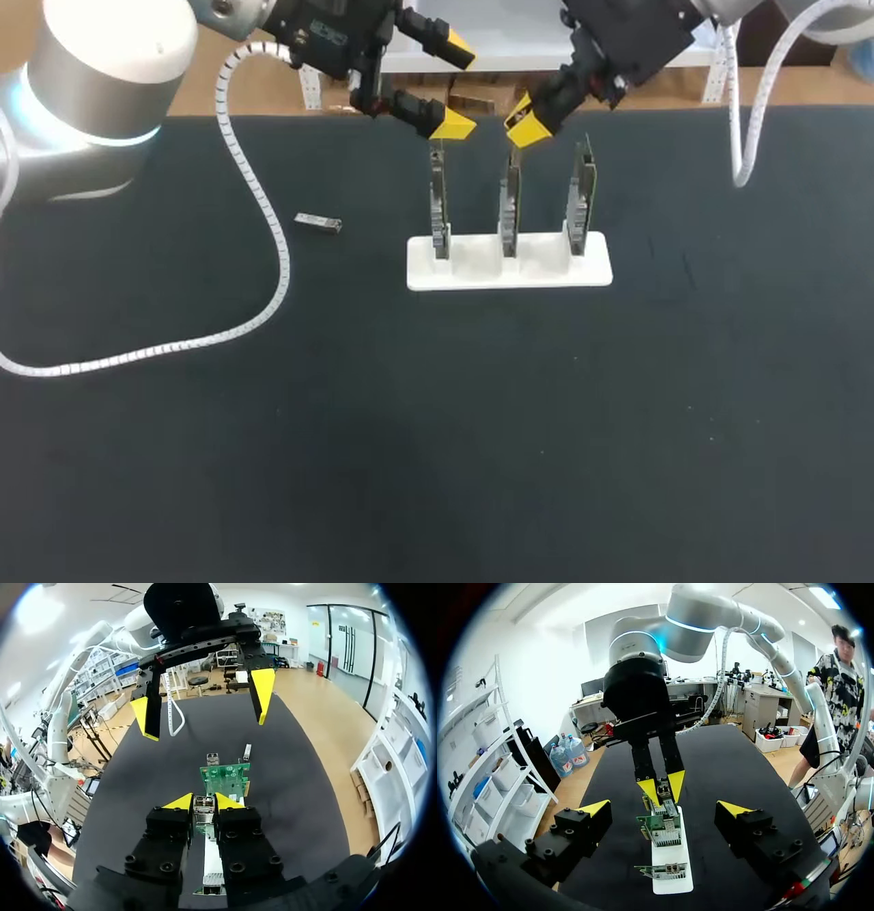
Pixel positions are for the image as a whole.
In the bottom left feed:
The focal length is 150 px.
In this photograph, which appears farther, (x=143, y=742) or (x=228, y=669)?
(x=228, y=669)

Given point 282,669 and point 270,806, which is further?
point 282,669

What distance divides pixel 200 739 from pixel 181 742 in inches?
2.42

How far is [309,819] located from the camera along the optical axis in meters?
0.22

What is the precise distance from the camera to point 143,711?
111mm

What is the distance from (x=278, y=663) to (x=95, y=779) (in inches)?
169.11

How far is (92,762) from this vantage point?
1.61 metres

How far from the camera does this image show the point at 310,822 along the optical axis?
8.29 inches

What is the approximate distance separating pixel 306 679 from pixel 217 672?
2207mm

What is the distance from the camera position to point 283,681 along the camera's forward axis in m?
2.55

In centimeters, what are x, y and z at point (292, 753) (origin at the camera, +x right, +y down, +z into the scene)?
(22.9, 3.0, 35.1)

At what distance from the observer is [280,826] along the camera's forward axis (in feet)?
0.74

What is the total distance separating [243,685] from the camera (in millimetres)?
2226

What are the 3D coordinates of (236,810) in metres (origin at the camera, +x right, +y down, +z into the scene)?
(0.019, 0.046, 0.090)

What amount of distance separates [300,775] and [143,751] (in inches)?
18.54

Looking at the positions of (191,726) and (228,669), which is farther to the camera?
(228,669)

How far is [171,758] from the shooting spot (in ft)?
1.33
